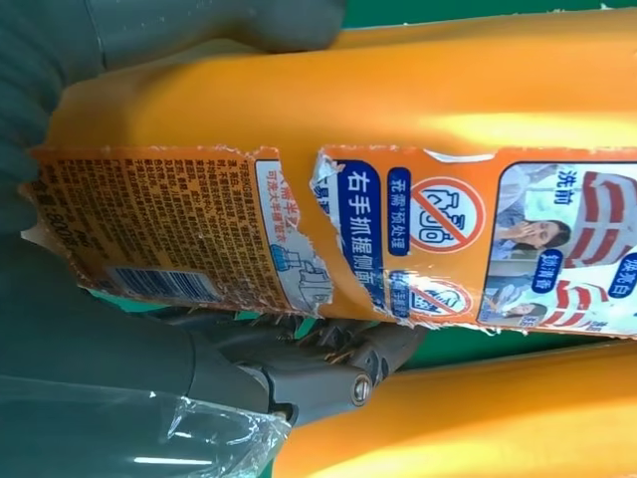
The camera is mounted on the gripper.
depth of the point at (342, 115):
9 centimeters.
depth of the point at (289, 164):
9 centimeters.
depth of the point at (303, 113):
9 centimeters.
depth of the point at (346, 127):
9 centimeters.
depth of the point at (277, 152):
9 centimeters.
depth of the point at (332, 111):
9 centimeters.
